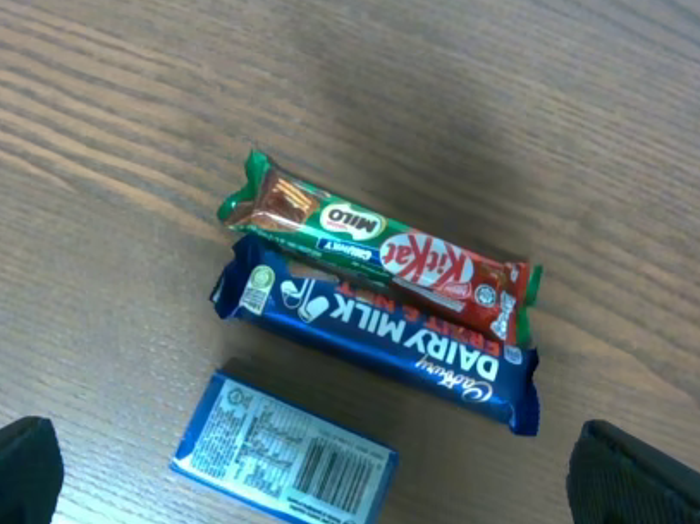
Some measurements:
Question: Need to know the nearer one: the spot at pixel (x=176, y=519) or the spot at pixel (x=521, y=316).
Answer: the spot at pixel (x=176, y=519)

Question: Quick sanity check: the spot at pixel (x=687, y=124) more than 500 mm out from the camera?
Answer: no

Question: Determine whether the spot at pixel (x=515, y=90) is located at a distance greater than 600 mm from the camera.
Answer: no

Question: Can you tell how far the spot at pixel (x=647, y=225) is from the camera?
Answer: 288 mm

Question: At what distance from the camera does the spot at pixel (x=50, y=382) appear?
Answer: 213 mm

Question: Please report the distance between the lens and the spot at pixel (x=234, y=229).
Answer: 234 mm

